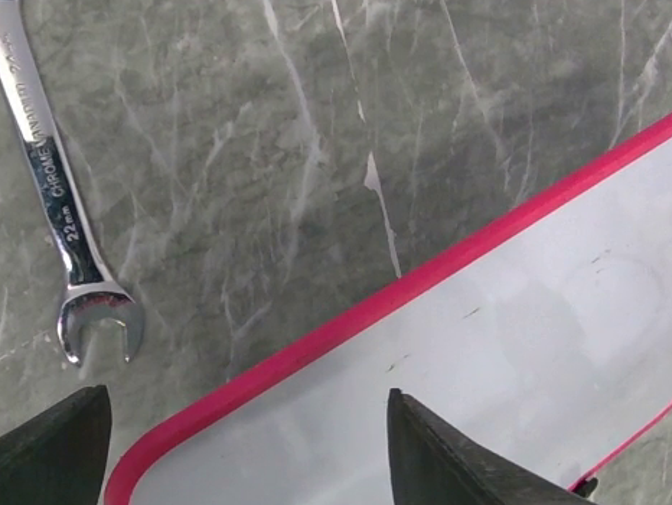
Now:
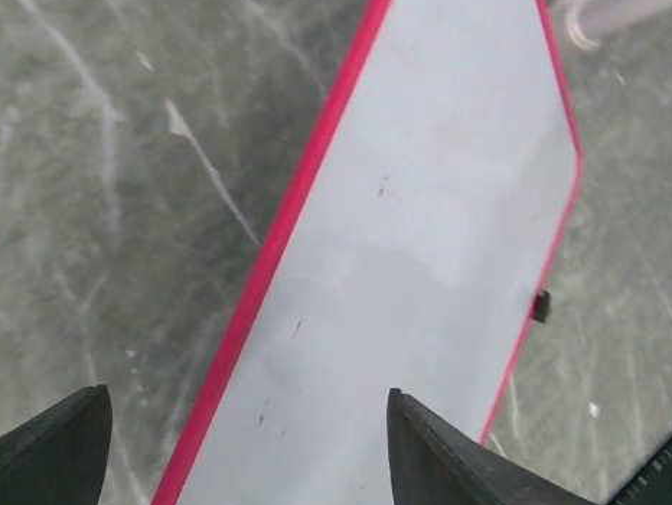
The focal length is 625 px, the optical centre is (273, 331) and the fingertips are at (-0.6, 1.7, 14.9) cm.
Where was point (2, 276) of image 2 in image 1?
[173, 283]
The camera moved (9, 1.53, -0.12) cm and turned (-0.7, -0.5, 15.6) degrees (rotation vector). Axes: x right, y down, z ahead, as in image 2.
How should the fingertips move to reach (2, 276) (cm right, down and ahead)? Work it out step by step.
Same point in image 1: (173, 283)
Lens distortion: small
Without the rotation = (173, 283) rotated by (0.7, 0.5, -15.6) degrees = (168, 303)
Disparity in x = 168 - 2 = 166 px
Pixels from centre = 168 - 273 = -105 px
Depth = (focal length · move right - pixels from centre · move ahead) / disparity = (625 · 9 - (-105) · (-0.12)) / 166 = (5625 - 12.6) / 166 = 5612.4 / 166 = 33.8 cm
Right of the camera = (x - centre x) · depth / focal length = (2 - 273) · 33.8 / 625 = -14.7 cm
Down from the camera = (y - centre y) · depth / focal length = (276 - 331) · 33.8 / 625 = -3.0 cm
From the fingertips = (right, down, depth) - fingertips = (-14.7, -3.0, 33.8) - (-0.6, 1.7, 14.9) = (-14.1, -4.7, 18.9) cm
Between the fingers? no
